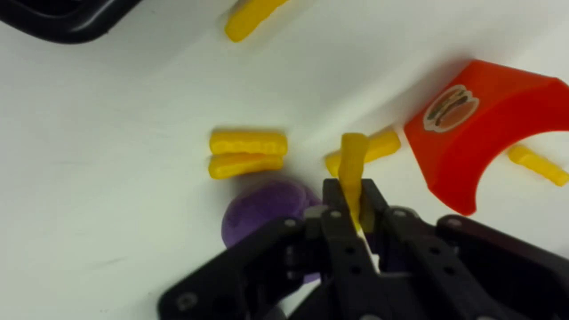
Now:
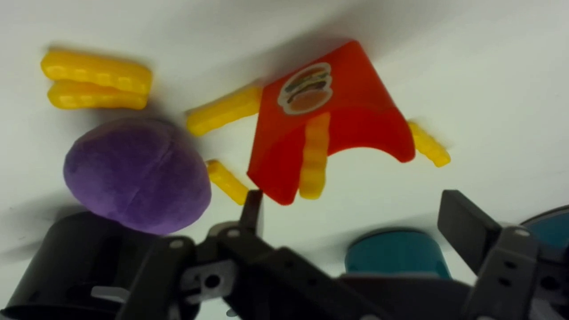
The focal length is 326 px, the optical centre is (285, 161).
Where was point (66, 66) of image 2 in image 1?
[228, 141]
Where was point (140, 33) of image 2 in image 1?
[282, 105]
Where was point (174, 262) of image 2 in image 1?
on the gripper
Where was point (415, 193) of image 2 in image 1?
[539, 225]
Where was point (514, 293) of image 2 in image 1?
on the gripper
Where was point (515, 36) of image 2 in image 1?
out of view
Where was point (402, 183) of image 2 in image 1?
[523, 214]
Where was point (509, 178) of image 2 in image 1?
out of view
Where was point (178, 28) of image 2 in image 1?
[311, 96]
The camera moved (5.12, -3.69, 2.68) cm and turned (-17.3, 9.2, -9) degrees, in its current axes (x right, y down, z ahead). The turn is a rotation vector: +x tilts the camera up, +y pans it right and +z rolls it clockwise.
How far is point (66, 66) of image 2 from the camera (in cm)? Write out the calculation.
In image 1: (228, 141)
Lens distortion: small
With the camera's turn undone = (228, 141) rotated by (17.3, -9.2, 9) degrees = (178, 19)
Shift in x = 178 - 66 = 112 px
Pixels from centre = 178 - 285 = -107 px
Depth = (focal length * move right - pixels from centre * move ahead) / shift = (326 * 5.12 - (-107) * 2.68) / 112 = (1669.12 - (-286.76)) / 112 = 1955.88 / 112 = 17.5 cm
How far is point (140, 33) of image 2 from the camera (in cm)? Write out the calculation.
In image 1: (282, 105)
Lens distortion: small
With the camera's turn undone = (282, 105) rotated by (17.3, -9.2, 9) degrees = (244, -11)
Shift in x = 244 - 140 = 104 px
Pixels from centre = 244 - 285 = -41 px
Depth = (focal length * move right - pixels from centre * move ahead) / shift = (326 * 5.12 - (-41) * 2.68) / 104 = (1669.12 - (-109.88)) / 104 = 1779 / 104 = 17.1 cm
